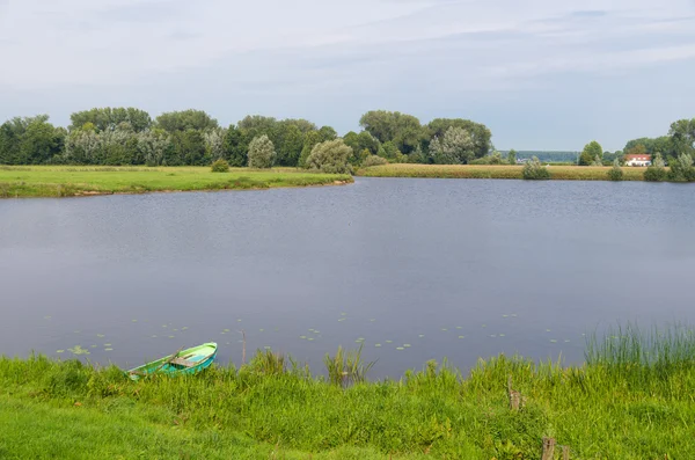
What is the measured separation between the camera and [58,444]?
7223mm

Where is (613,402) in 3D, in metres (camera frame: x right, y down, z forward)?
(3.98, 2.59, 9.40)

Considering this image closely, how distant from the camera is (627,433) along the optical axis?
8.21 meters

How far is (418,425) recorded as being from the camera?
852cm

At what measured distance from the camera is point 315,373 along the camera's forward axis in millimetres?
12336

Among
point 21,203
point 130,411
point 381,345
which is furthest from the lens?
point 21,203

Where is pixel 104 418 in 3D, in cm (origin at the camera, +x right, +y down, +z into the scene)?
(-322, 251, 833)

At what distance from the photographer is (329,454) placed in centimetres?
766

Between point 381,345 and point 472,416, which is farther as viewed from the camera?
point 381,345

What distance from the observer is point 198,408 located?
364 inches

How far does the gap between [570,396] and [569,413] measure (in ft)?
2.66

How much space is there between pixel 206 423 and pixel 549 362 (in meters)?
6.28

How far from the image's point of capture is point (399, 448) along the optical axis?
810 cm

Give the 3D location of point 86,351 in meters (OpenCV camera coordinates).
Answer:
(-5.70, 2.66, 13.70)

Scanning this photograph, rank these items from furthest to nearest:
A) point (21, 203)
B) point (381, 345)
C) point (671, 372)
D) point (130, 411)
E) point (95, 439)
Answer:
1. point (21, 203)
2. point (381, 345)
3. point (671, 372)
4. point (130, 411)
5. point (95, 439)

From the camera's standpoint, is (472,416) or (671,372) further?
(671,372)

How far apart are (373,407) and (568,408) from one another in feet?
9.53

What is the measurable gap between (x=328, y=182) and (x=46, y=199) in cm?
3643

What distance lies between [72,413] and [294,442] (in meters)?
3.02

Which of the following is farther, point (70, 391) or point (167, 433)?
point (70, 391)

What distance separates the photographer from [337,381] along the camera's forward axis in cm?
1139

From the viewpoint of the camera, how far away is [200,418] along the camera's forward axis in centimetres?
878

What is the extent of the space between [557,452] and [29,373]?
27.2 ft
